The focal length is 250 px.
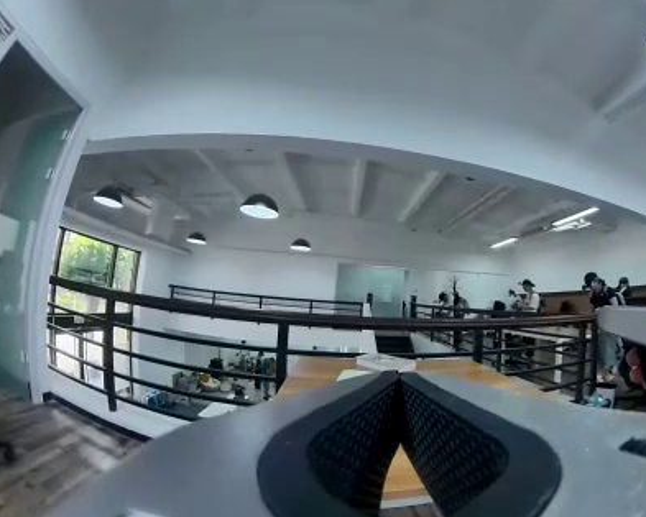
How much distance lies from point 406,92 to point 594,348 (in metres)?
2.73

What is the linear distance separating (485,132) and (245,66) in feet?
6.80

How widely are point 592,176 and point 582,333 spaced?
1.60 meters

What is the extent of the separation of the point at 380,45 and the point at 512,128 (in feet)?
4.65

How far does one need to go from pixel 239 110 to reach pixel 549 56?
10.305 feet

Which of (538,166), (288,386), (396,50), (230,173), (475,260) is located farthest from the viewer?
(475,260)

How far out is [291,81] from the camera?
1760 mm

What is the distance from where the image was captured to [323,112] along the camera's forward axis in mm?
1679

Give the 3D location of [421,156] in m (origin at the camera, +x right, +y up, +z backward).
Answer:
(0.672, 0.742, -1.590)

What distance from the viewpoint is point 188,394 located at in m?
1.54

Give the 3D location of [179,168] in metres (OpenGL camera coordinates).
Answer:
(-3.234, 1.922, -5.304)

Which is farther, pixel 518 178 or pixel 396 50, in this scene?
pixel 396 50

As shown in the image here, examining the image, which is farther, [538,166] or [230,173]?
[230,173]

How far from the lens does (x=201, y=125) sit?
1.74 metres

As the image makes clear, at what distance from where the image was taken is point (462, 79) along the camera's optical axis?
1672 millimetres

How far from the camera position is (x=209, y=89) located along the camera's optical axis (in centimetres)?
181.1

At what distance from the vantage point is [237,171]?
542.4cm

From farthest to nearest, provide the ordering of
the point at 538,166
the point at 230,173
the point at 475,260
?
the point at 475,260, the point at 230,173, the point at 538,166

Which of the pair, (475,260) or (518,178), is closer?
(518,178)

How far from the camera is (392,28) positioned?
1.83 metres

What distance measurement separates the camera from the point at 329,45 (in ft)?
5.96

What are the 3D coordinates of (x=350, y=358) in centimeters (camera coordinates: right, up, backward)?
(13.6, -56.0, -133.7)

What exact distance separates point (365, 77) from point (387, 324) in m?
1.89
